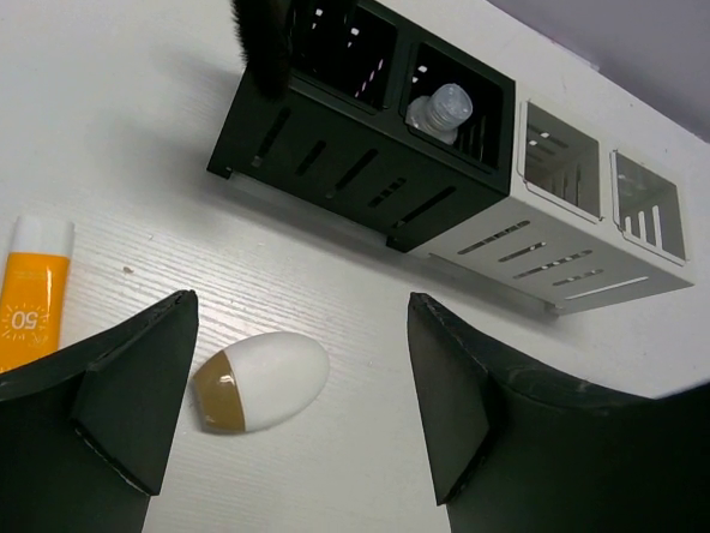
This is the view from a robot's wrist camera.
Q1. Does the orange tube located at x=29, y=316 appear on the right-hand side relative to the gripper?
A1. No

Q2. is the black brush located at x=258, y=10 on the gripper's right side
A2. No

Q3. What is the fingertip distance to the white organizer located at x=585, y=235, in cm?
A3. The distance separating the white organizer located at x=585, y=235 from the fingertips is 27.7 cm.

Q4. Which way is the white egg-shaped sponge located at x=256, y=383 from the gripper, left or right?
A4. With respect to the fingers, the white egg-shaped sponge located at x=256, y=383 is located on the left.

Q5. Is the orange tube located at x=29, y=316 still farther away than 15 cm along the line the tool tip is pointing?
A5. No

Q6. how far in front of the tool tip is the black brush located at x=258, y=10, along the approach
Use cm.
A6. The remaining forward travel before the fingers are even with the black brush located at x=258, y=10 is 15.7 cm.

Q7. the black organizer located at x=335, y=145 less than 8.1 cm from the end effector fingertips
A7. No

